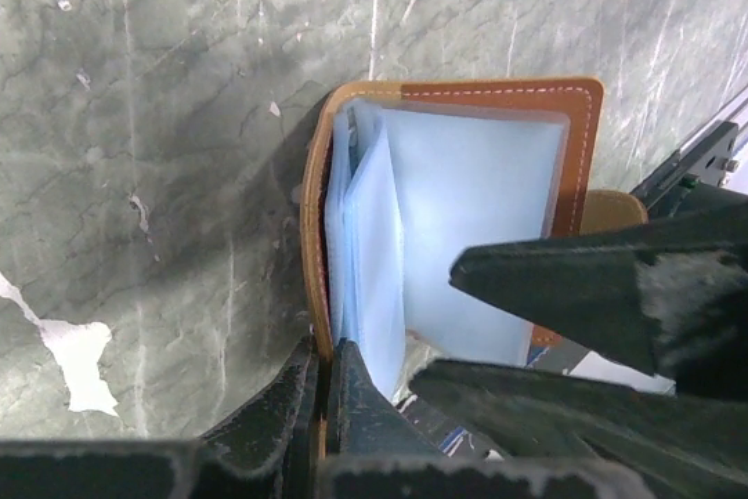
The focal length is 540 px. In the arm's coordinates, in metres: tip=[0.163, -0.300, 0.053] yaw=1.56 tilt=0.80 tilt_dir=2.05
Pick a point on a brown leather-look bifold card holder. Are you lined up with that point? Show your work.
Brown leather-look bifold card holder: pixel (459, 185)
Where the gripper would land if lowered straight down: (358, 352)
Gap right in the picture ≈ 0.055 m
Gap up in the picture ≈ 0.031 m
Picture right, in the arm's axes = (cos(yaw), sin(yaw)) = (cos(1.56), sin(1.56)) = (0.011, 1.000)
Picture up, in the arm's axes = (-sin(yaw), cos(yaw)) = (-1.000, 0.011)
Move = gap right × picture right + gap up × picture up = 0.055 × (0.011, 1.000) + 0.031 × (-1.000, 0.011) = (-0.030, 0.055) m
New position = tip + move = (0.163, -0.300) + (-0.030, 0.055) = (0.133, -0.245) m
Length of the move = √((-0.030)² + 0.055²) = 0.063 m
Lined up (within 0.02 m)? 0.063 ≥ 0.02, so no
